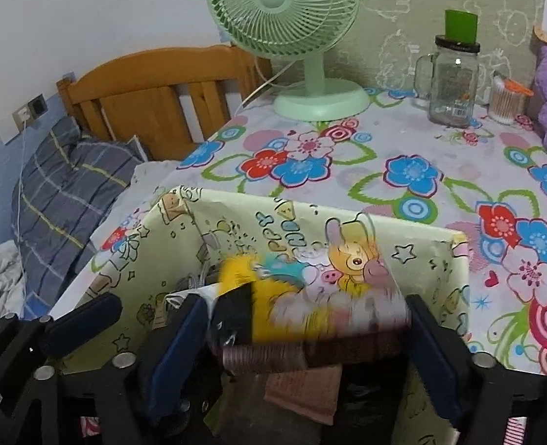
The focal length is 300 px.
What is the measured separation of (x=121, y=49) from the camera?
0.737 m

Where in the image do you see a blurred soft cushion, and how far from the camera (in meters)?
(321, 305), 0.105 meters

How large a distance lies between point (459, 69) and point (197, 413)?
1.602ft

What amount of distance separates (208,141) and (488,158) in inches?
17.07

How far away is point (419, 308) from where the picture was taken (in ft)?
0.313

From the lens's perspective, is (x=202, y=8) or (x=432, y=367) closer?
(x=432, y=367)

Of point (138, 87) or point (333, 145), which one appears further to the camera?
point (138, 87)

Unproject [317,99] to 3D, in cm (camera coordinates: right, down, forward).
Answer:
(7.2, -21.0, 48.1)

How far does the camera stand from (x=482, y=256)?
234mm

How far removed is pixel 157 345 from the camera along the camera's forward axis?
83 mm

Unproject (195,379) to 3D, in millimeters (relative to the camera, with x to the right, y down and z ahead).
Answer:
(-30, 58, 99)

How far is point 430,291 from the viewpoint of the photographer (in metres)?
0.157

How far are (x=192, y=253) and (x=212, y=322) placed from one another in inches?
4.67

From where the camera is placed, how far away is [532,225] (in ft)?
0.791

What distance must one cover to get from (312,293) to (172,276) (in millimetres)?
135

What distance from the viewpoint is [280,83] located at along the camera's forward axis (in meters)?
0.637

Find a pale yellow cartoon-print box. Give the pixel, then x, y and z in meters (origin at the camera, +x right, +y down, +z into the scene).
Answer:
(255, 207), at (-0.011, -0.009, 0.185)

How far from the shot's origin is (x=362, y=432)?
13.1 centimetres

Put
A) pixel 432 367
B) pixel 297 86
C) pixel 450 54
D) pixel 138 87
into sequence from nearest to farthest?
pixel 432 367, pixel 450 54, pixel 297 86, pixel 138 87
